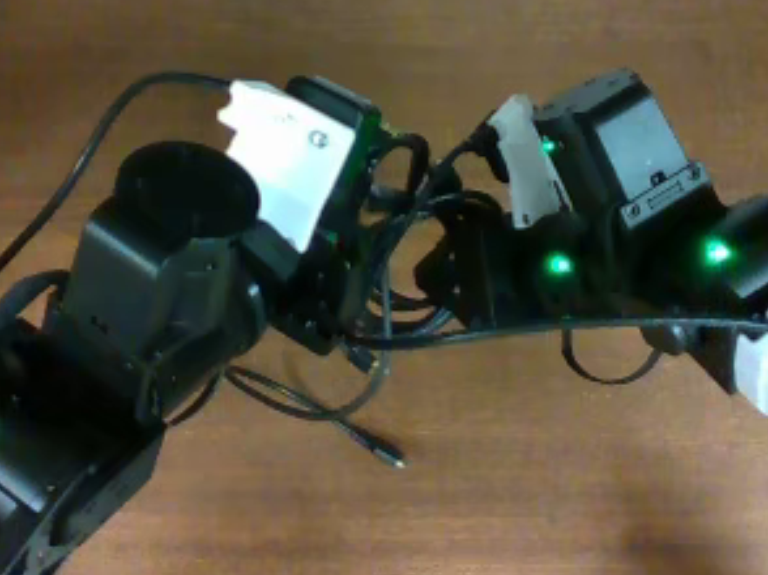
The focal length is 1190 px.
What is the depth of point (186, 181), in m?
0.462
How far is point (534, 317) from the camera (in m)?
0.689
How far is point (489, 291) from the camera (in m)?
0.673
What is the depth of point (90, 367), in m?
0.473
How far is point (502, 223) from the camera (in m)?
0.684
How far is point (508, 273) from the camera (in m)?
0.681
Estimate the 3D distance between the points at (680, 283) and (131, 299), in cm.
25.2
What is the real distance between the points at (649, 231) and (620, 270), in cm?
4.3
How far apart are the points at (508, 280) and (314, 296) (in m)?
0.153
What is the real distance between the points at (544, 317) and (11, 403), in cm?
34.1
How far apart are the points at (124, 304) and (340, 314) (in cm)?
14.5
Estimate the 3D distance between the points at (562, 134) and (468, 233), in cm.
11.4
